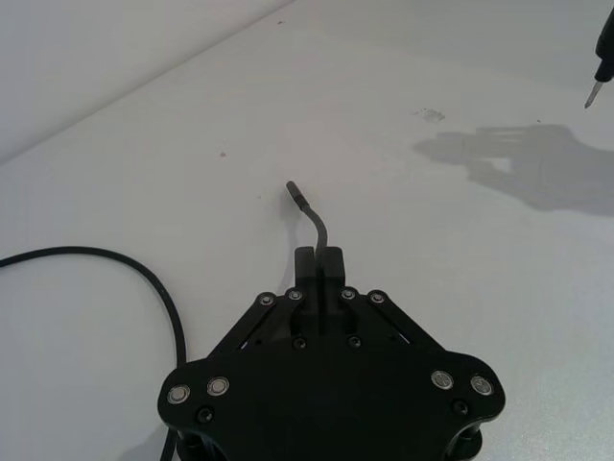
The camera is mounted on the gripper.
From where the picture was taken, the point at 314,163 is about 10.9 inches away.
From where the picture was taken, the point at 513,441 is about 6.0 inches away.
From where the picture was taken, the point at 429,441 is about 3.2 inches away.
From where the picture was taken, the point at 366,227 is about 9.2 inches away.
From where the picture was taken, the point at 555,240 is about 8.4 inches away.
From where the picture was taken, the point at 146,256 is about 9.0 inches away.
